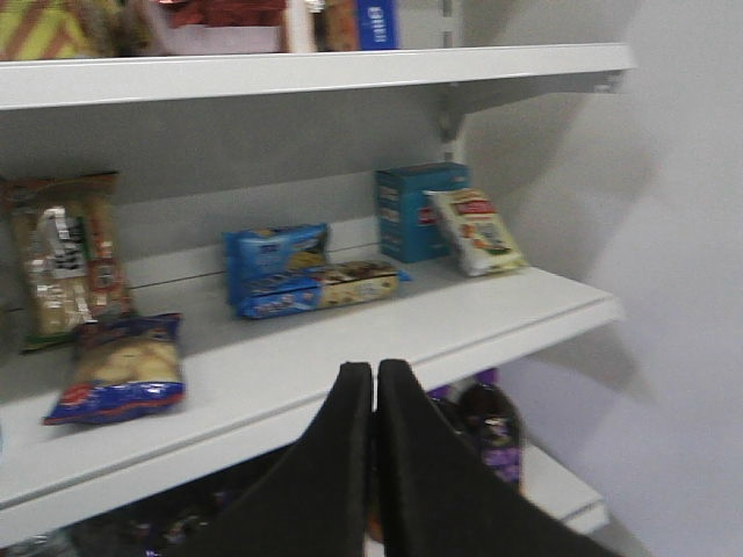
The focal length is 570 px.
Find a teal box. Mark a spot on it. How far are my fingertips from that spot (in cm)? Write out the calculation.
Where the fingertips would meet: at (375, 403), depth ≈ 12.0 cm
Teal box: at (411, 238), depth ≈ 92.8 cm
Ahead = object depth - fingertip depth = 92.8 - 12.0 = 80.8 cm
Right of the fingertips ≈ 5.9 cm
Down from the fingertips ≈ -6.5 cm
Distance = sqrt(ahead^2 + right^2 + down^2) = sqrt(80.8^2 + 5.9^2 + (-6.5)^2) = 81.3 cm
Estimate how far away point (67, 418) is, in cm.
49.8
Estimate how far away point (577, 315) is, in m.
0.761
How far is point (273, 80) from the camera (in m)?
0.456
